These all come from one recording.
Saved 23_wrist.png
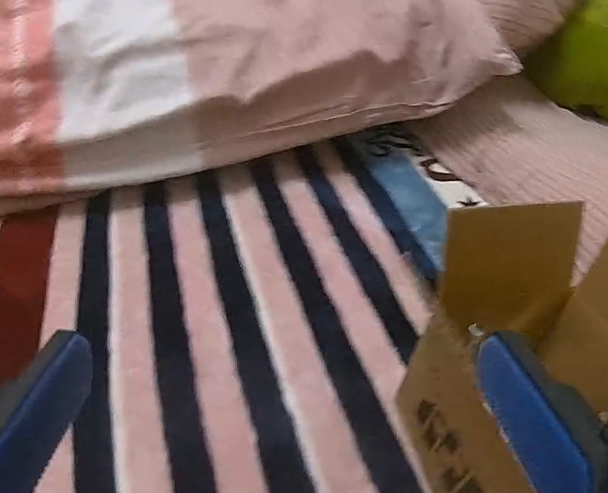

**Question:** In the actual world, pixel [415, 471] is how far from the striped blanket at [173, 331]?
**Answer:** Roughly 233 mm

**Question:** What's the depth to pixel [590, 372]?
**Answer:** Roughly 314 mm

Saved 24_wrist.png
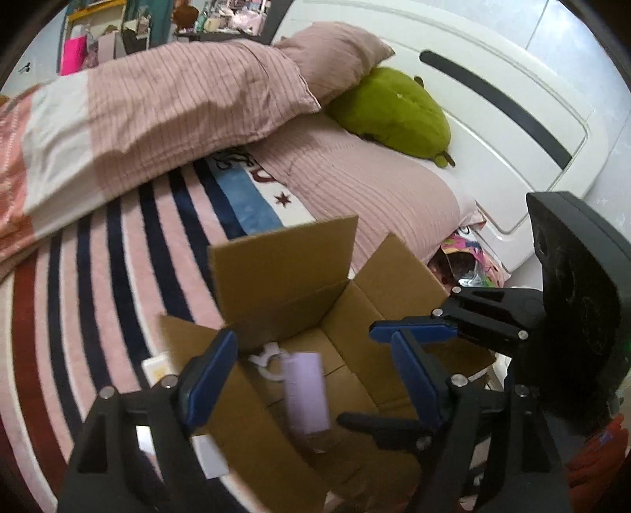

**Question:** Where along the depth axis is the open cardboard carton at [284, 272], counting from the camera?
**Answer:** Roughly 190 mm

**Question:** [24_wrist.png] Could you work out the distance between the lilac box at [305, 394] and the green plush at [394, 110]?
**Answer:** Roughly 581 mm

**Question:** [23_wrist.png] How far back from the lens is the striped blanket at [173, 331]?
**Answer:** Roughly 399 mm

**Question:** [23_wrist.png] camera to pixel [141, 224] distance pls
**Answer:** Roughly 507 mm

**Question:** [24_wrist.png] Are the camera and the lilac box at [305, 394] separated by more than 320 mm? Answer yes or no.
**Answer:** No

